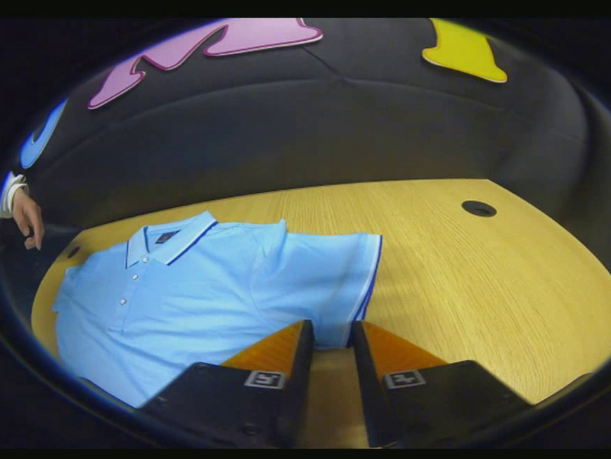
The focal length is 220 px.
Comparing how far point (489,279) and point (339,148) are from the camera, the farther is point (339,148).
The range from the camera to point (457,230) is 225 millimetres.
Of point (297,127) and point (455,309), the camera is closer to point (455,309).
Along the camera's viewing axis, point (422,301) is 148 millimetres out.
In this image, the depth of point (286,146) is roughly 334 millimetres.
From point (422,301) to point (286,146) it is 323 millimetres.
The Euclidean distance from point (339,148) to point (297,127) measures 85 millimetres.
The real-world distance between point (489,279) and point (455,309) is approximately 65 millimetres.
